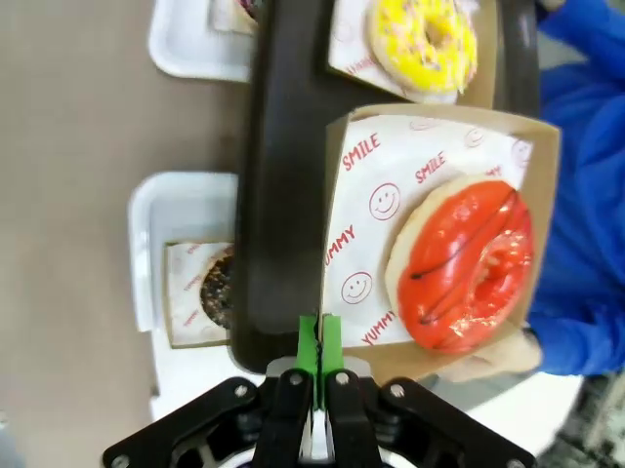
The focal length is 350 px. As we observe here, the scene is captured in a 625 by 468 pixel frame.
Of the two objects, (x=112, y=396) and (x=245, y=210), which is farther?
(x=112, y=396)

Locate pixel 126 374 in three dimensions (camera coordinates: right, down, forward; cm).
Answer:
(-24.3, 17.4, 39.3)

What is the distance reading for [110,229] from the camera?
355 millimetres

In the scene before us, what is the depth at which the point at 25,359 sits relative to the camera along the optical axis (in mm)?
330

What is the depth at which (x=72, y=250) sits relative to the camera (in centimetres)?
34.0

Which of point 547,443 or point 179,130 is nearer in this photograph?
point 179,130

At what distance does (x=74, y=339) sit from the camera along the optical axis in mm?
357

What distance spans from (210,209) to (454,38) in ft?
0.98

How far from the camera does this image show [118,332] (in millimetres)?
381

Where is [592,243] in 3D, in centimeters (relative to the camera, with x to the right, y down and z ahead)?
(41.5, 0.3, 40.8)

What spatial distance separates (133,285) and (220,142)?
19.6cm

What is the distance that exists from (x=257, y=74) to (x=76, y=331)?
1.219ft

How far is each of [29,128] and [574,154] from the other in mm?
687

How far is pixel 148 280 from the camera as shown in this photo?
360mm

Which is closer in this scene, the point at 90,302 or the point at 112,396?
the point at 90,302

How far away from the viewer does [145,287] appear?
1.177ft

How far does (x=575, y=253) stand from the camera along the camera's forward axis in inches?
17.69

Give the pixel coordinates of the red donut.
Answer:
(468, 262)
